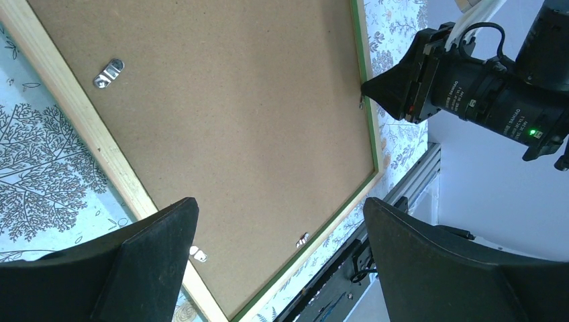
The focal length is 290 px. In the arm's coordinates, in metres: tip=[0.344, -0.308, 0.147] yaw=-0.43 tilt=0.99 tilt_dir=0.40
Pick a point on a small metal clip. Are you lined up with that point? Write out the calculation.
Small metal clip: at (107, 76)
Where the gripper would land if lowered vertically: (172, 164)
Gap right in the picture ≈ -0.040 m
Gap up in the picture ≈ 0.066 m
Picture right, in the arm's axes = (cos(yaw), sin(yaw)) = (cos(-0.43), sin(-0.43)) = (0.909, -0.417)
Picture up, in the arm's axes = (-sin(yaw), cos(yaw)) = (0.417, 0.909)
Move = gap right × picture right + gap up × picture up = -0.040 × (0.909, -0.417) + 0.066 × (0.417, 0.909) = (-0.009, 0.077) m
New position = tip + move = (0.344, -0.308) + (-0.009, 0.077) = (0.335, -0.231) m
Distance to move = √((-0.009)² + 0.077²) = 0.078 m
Lined up (within 0.02 m)? 0.078 ≥ 0.02, so no
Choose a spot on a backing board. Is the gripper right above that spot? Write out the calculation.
Backing board: at (233, 117)
Where the gripper would land if lowered vertically: (172, 164)
Gap right in the picture ≈ 0.056 m
Gap up in the picture ≈ 0.036 m
Picture right, in the arm's axes = (cos(yaw), sin(yaw)) = (cos(-0.43), sin(-0.43)) = (0.909, -0.417)
Picture up, in the arm's axes = (-sin(yaw), cos(yaw)) = (0.417, 0.909)
Move = gap right × picture right + gap up × picture up = 0.056 × (0.909, -0.417) + 0.036 × (0.417, 0.909) = (0.066, 0.009) m
New position = tip + move = (0.344, -0.308) + (0.066, 0.009) = (0.410, -0.299) m
Distance to move = √(0.066² + 0.009²) = 0.067 m
Lined up (within 0.02 m)? 0.067 ≥ 0.02, so no
